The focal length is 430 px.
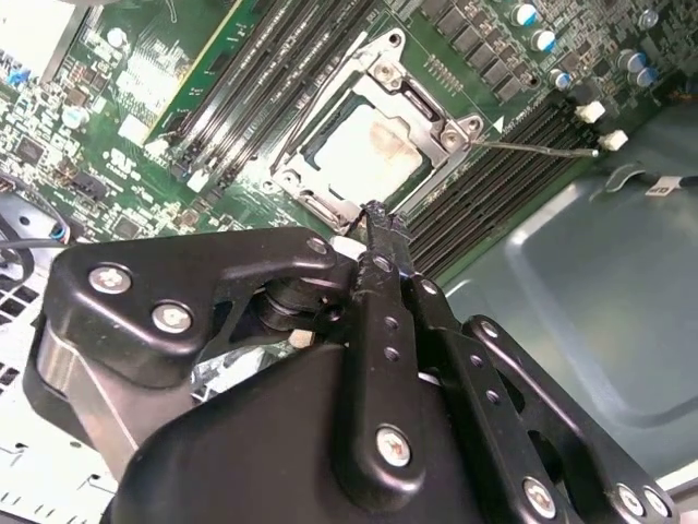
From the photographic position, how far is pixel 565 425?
9.5 centimetres

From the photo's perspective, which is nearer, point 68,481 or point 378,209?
point 378,209

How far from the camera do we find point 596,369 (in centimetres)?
16.3

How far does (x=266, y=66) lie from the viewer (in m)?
0.196

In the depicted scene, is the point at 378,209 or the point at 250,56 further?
the point at 250,56

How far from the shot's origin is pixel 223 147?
8.49 inches

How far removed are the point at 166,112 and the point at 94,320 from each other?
140mm

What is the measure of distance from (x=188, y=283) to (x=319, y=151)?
14.7 cm

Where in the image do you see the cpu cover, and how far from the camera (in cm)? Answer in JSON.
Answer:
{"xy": [420, 104], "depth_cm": 20.4}

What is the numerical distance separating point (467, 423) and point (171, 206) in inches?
8.06

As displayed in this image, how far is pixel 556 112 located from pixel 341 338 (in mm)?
178

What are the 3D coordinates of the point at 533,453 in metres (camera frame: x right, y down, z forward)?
(0.032, 0.033, 0.074)

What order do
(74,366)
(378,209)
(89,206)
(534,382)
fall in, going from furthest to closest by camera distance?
(89,206), (378,209), (534,382), (74,366)

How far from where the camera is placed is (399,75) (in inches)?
7.73

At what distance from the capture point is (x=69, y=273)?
66 mm

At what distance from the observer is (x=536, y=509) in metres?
0.062

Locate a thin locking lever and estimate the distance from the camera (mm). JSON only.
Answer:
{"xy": [540, 149], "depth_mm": 216}

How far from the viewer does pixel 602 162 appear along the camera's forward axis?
0.222 metres

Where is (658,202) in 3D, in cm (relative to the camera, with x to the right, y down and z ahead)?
(13.5, -2.5, 18.6)
